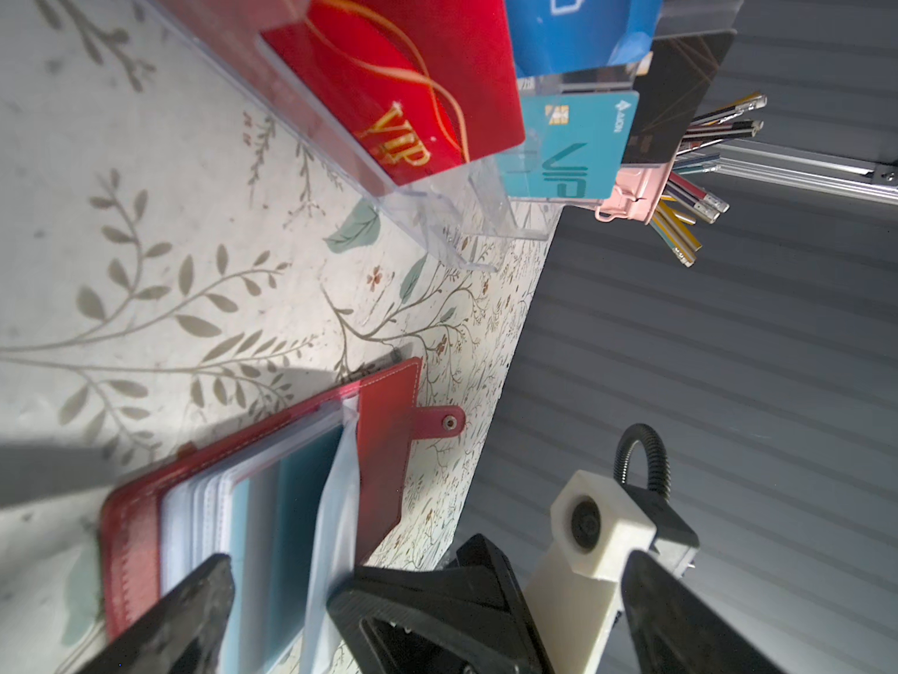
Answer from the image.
From the jaws, how far left or right is the red card holder @ (x=396, y=423)?
Just about 1.4 centimeters to the left.
gripper pushed 5.5 centimeters where it points... still short of the red card holder @ (x=396, y=423)?
Yes.
